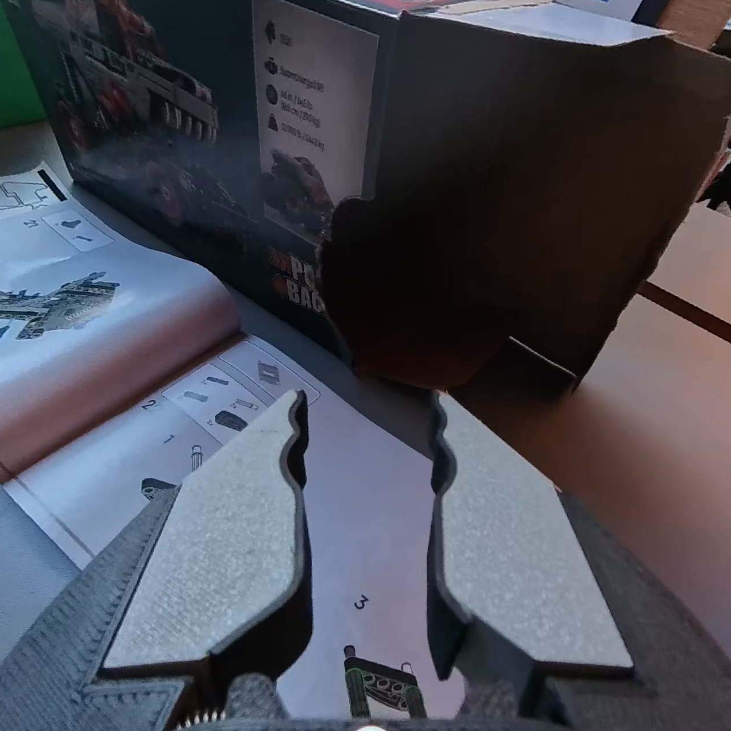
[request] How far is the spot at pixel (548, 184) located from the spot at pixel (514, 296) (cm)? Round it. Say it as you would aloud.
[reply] Six centimetres
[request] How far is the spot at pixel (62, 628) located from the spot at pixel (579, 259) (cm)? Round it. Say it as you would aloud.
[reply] Twenty-three centimetres
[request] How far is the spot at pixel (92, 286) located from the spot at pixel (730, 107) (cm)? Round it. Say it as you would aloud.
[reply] Twenty-seven centimetres
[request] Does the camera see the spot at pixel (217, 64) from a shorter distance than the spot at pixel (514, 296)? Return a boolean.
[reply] True
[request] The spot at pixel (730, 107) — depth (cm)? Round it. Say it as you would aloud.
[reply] Seventeen centimetres
